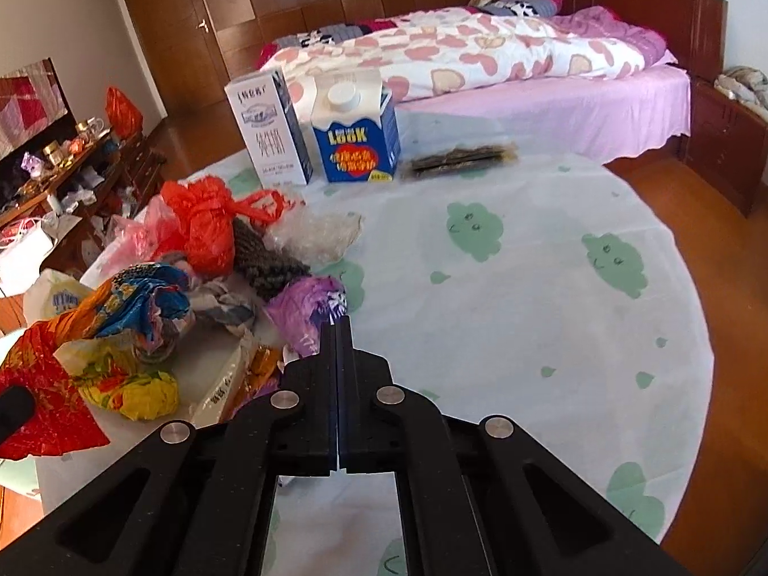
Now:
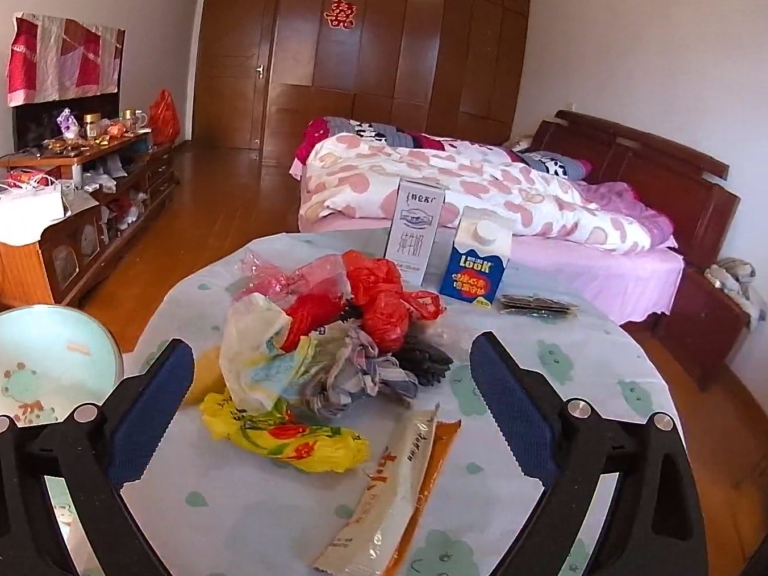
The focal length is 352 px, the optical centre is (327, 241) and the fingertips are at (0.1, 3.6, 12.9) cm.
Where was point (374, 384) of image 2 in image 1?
[182, 319]
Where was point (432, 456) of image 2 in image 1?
[236, 396]
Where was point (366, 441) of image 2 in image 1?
[176, 383]
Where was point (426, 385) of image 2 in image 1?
[275, 300]
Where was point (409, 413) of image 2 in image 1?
[236, 343]
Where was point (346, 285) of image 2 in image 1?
[176, 219]
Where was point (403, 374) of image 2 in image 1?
[214, 301]
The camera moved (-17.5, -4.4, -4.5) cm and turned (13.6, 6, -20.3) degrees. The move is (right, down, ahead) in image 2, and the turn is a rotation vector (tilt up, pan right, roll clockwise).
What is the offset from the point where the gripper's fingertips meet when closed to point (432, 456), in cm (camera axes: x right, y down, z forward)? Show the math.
Same point in image 1: (236, 396)
Lens distortion: too large to triangulate
Estimated depth ≈ 19.7 cm
Right of the camera ≈ 7.0 cm
Down from the camera ≈ 14.5 cm
Offset = (right, down, depth) - fingertips = (7.0, 14.5, 19.7) - (0.1, 3.6, 12.9) = (6.9, 10.9, 6.8) cm
Between the fingers? no
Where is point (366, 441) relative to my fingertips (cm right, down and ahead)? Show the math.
Same point in image 1: (176, 383)
Lens distortion: too large to triangulate
Estimated depth ≈ 20.7 cm
Right of the camera ≈ 2.6 cm
Down from the camera ≈ 13.4 cm
Offset = (right, down, depth) - fingertips = (2.6, 13.4, 20.7) - (0.1, 3.6, 12.9) = (2.5, 9.8, 7.8) cm
Between the fingers? no
